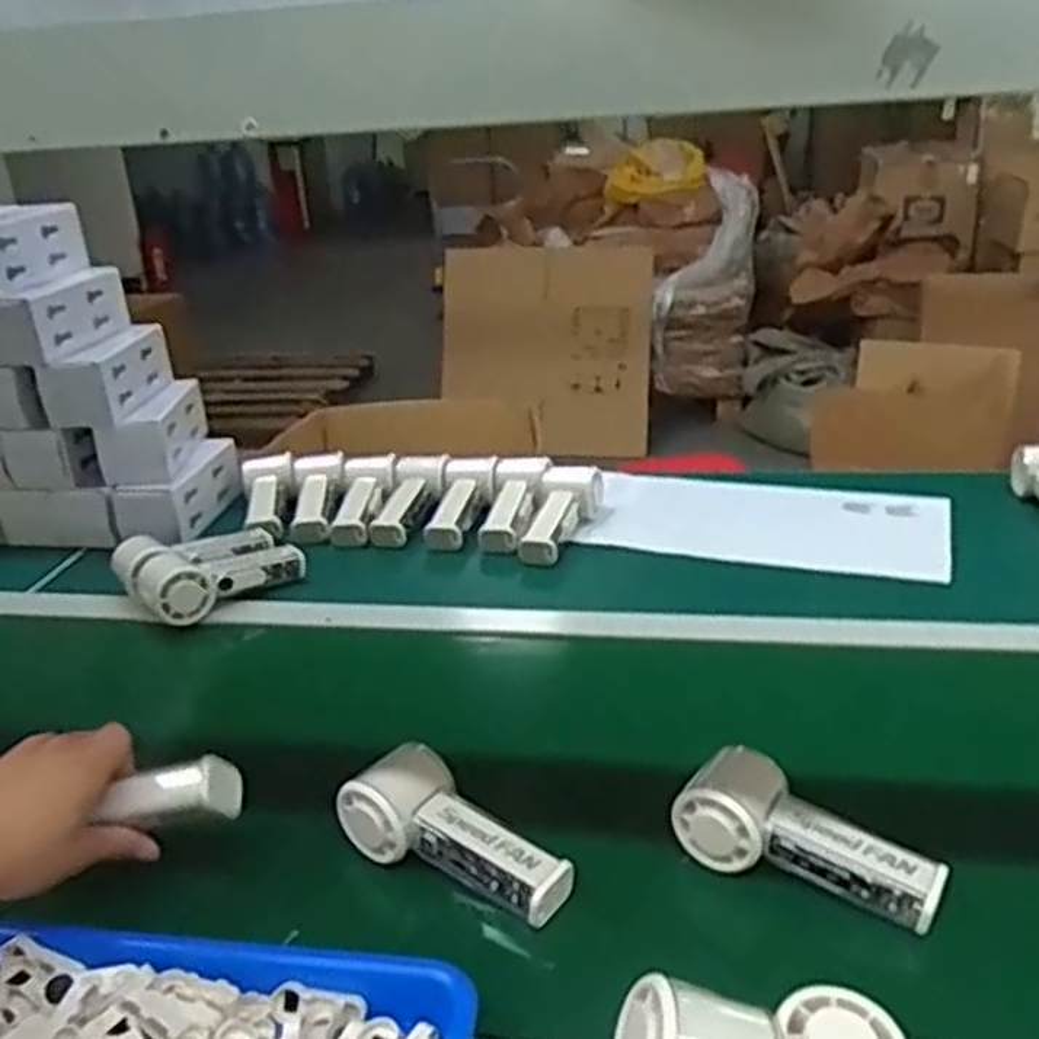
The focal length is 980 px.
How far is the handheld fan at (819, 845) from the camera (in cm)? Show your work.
Opposite edges: (684, 785), (937, 911)
Real size: about 17.0 cm
Size in the image = sqrt((937 - 684)^2 + (911 - 785)^2) = 283 px
Depth = focal length * real size / size in the image = 980 * 17.0 / 283 = 58.9 cm
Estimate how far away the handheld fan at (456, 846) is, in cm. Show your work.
Opposite edges: (361, 772), (547, 923)
Real size: about 14.9 cm
Size in the image = sqrt((547 - 361)^2 + (923 - 772)^2) = 240 px
Depth = focal length * real size / size in the image = 980 * 14.9 / 240 = 60.8 cm
